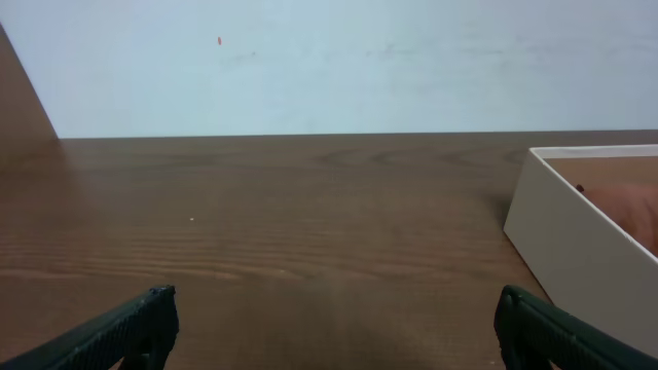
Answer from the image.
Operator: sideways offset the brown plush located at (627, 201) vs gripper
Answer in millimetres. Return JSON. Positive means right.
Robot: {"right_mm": 240}
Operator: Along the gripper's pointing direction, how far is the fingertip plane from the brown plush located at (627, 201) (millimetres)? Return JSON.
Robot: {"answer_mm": 165}
